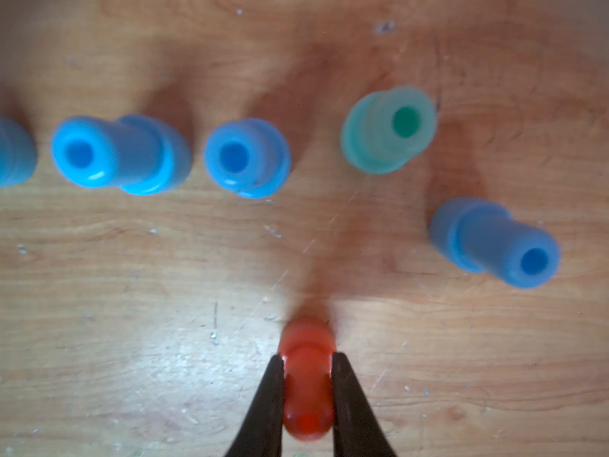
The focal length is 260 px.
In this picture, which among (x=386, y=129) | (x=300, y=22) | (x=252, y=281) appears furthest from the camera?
(x=252, y=281)

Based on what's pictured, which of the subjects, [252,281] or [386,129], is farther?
[252,281]

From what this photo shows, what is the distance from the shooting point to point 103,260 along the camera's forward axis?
0.114 m

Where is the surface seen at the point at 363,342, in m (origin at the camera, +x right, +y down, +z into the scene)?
(0.028, 0.050, 0.121)

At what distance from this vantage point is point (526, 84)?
0.322 feet

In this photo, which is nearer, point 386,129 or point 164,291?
point 386,129

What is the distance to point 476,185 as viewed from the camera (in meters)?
0.106

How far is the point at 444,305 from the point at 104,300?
0.155 meters

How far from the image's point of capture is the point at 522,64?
0.317ft

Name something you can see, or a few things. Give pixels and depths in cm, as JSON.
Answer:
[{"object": "pale teal stamp", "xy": [386, 131], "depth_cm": 6.6}, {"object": "red stamp", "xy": [306, 336], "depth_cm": 10.4}]

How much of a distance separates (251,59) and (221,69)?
1.2 centimetres

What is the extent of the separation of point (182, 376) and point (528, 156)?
180 millimetres

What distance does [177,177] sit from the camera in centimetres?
9.9

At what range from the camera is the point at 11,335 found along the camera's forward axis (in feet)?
0.401

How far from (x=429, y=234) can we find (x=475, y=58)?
2.60 inches

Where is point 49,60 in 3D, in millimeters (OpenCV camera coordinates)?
(-97, -60, 98)

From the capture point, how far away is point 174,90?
3.93 inches

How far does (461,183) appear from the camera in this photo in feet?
0.349
